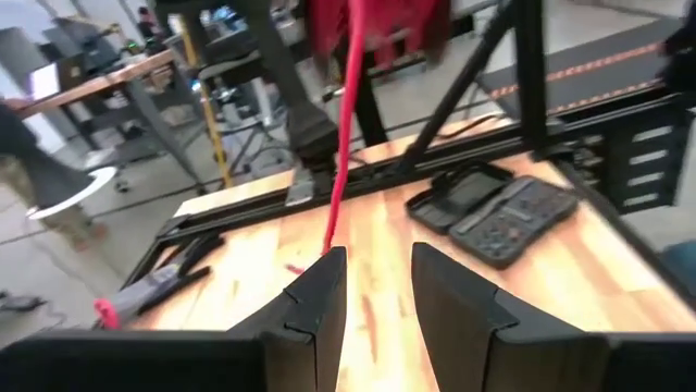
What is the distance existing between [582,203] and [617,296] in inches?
6.00

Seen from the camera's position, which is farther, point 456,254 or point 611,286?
point 456,254

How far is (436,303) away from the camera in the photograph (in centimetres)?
8.3

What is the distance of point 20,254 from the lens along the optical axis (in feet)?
10.514

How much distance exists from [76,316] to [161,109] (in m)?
1.890

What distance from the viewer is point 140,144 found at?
3348 millimetres

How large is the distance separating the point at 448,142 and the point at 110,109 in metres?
3.703

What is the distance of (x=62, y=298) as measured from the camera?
2.330m

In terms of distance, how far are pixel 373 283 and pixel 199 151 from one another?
347.0 cm

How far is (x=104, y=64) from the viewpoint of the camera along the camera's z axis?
329.1 cm

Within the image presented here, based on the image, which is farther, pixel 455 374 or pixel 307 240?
pixel 307 240

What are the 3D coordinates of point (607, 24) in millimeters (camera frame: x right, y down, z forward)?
(2262, -1544, 3078)

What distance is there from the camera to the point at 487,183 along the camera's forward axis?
549 millimetres

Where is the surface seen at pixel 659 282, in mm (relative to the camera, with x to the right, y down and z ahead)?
(307, 82, 347)

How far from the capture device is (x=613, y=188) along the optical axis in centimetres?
61.7

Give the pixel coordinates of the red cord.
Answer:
(344,143)

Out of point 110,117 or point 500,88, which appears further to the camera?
point 110,117

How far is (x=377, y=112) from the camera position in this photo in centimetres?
104.4
